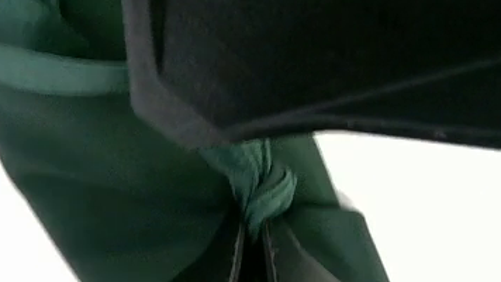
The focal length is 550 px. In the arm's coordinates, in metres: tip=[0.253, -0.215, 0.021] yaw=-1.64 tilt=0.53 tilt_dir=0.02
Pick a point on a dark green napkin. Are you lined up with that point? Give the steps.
Dark green napkin: at (130, 205)
Spot straight below the gripper: (254, 203)
Error right in the picture ~ -0.027 m
Error up in the picture ~ 0.012 m
Picture right, in the arm's axes = (cos(yaw), sin(yaw)) = (cos(-1.64), sin(-1.64)) = (-0.069, -0.998)
Picture up, in the arm's axes = (-sin(yaw), cos(yaw)) = (0.998, -0.069)
Move = error right * picture right + error up * picture up = -0.027 * (-0.069, -0.998) + 0.012 * (0.998, -0.069) = (0.014, 0.026) m
New position = tip + move = (0.253, -0.215) + (0.014, 0.026) = (0.267, -0.189) m
Length of the move = sqrt(0.014**2 + 0.026**2) = 0.030 m
Lined up (within 0.02 m)? 0.030 >= 0.02, so no
